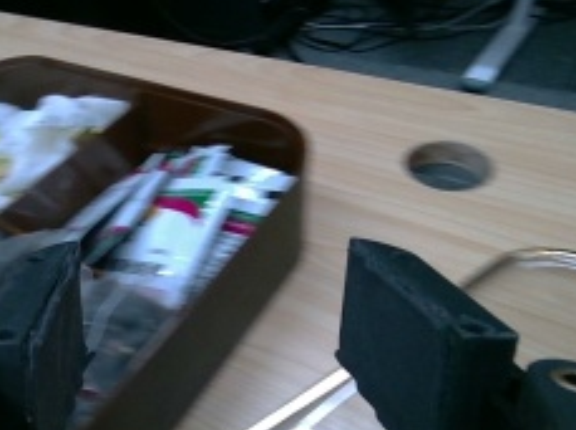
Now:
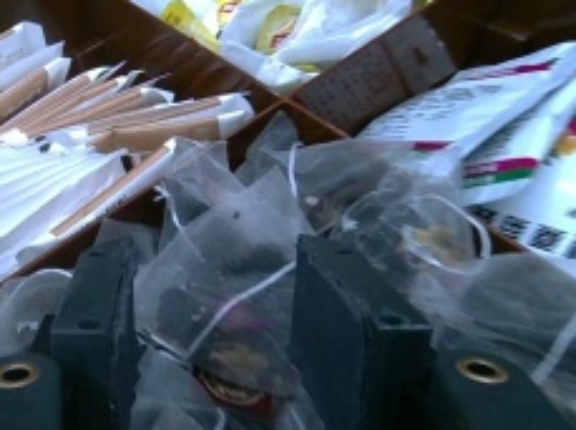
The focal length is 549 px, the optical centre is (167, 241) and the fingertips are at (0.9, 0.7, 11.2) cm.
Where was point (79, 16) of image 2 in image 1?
out of view
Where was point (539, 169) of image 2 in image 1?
[135, 230]
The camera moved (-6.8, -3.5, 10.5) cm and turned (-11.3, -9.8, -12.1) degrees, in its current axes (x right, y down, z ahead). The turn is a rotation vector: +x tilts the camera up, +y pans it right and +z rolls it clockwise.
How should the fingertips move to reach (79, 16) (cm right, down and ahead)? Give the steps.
Match in image 1: out of view, so can't triangulate
Estimated depth ≈ 24.4 cm
Right of the camera = (x - centre x) · depth / focal length = (79 - 167) · 24.4 / 549 = -3.9 cm
Down from the camera = (y - centre y) · depth / focal length = (16 - 241) · 24.4 / 549 = -10.0 cm
Offset = (right, down, depth) - fingertips = (-3.9, -10.0, 24.4) - (0.9, 0.7, 11.2) = (-4.8, -10.7, 13.2) cm
Between the fingers? no
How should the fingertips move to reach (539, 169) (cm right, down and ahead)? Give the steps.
Match in image 1: (135, 230)
Lens distortion: small
Without the rotation = (135, 230) rotated by (11.3, 9.8, 12.1) degrees = (244, 123)
Shift in x = 244 - 539 = -295 px
Pixels from centre = 244 - 167 = 77 px
Depth = (focal length · move right - pixels from centre · move ahead) / shift = (549 · (-6.8) - 77 · 10.5) / (-295) = (-3733.2 - 808.5) / (-295) = -4541.7 / (-295) = 15.4 cm
Right of the camera = (x - centre x) · depth / focal length = (539 - 167) · 15.4 / 549 = 10.4 cm
Down from the camera = (y - centre y) · depth / focal length = (169 - 241) · 15.4 / 549 = -2.0 cm
Offset = (right, down, depth) - fingertips = (10.4, -2.0, 15.4) - (0.9, 0.7, 11.2) = (9.5, -2.7, 4.2) cm
Between the fingers? no
